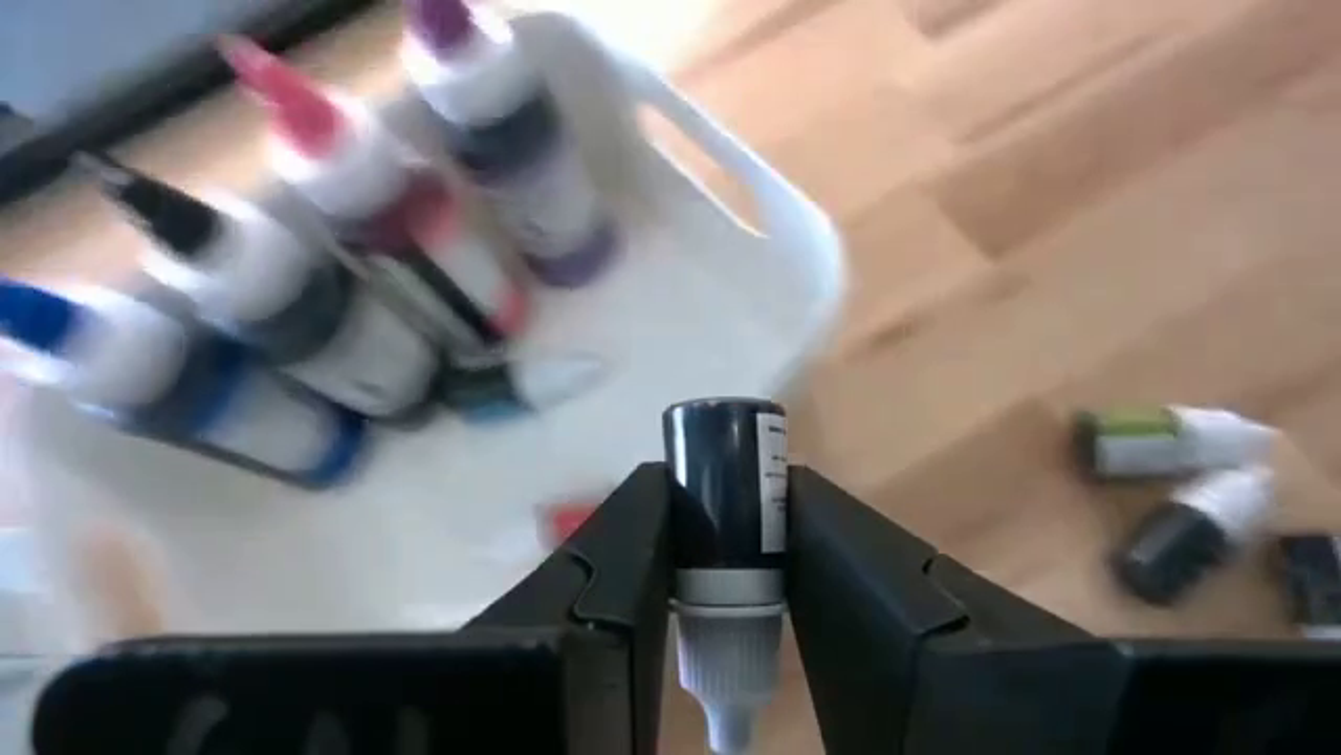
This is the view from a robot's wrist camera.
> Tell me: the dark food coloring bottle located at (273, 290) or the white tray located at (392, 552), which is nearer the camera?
The dark food coloring bottle
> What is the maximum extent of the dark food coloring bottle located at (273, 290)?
10.0 cm
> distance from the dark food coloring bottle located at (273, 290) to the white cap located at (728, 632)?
14.1 cm
